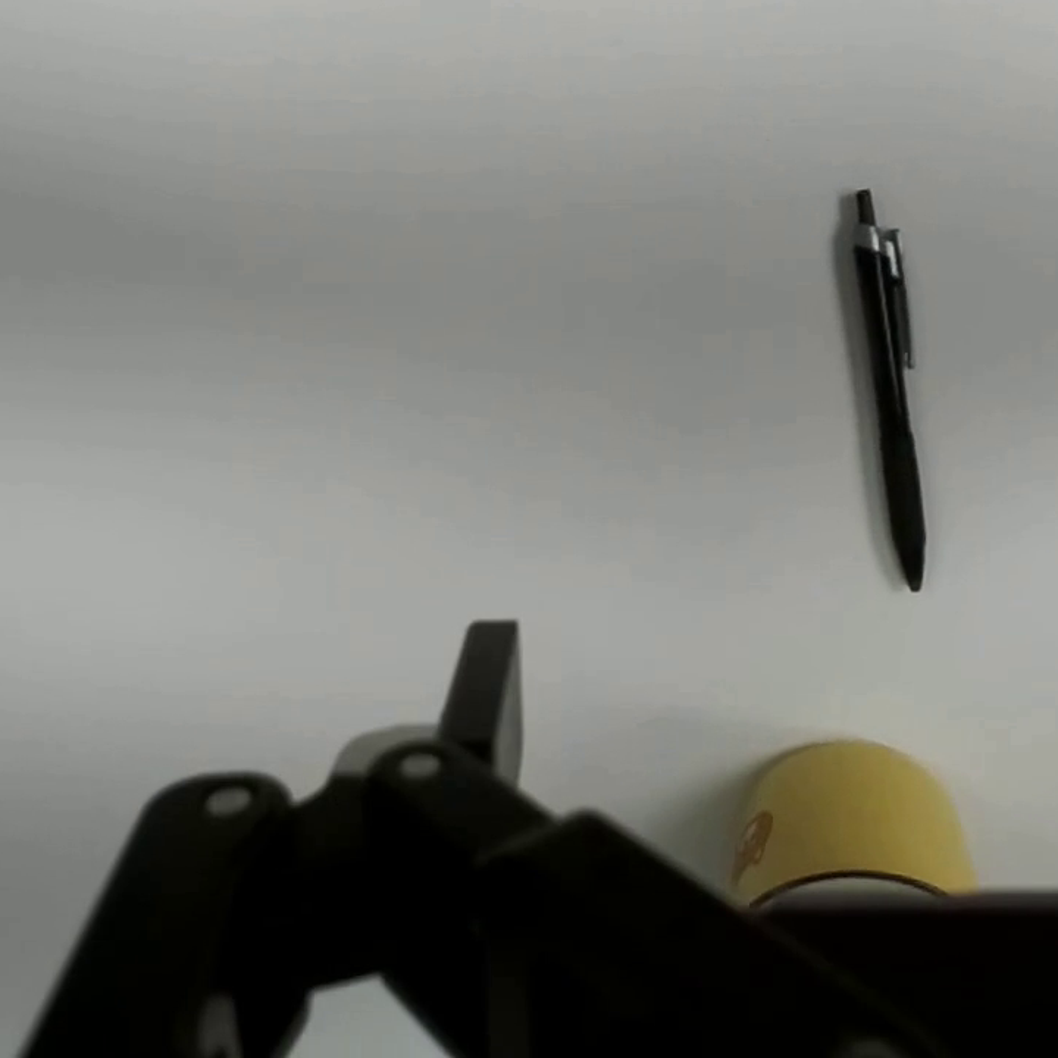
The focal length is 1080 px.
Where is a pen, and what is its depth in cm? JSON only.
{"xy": [879, 240], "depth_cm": 33.9}
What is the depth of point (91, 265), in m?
0.384
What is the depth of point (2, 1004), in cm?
53.3
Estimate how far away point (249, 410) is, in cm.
39.7
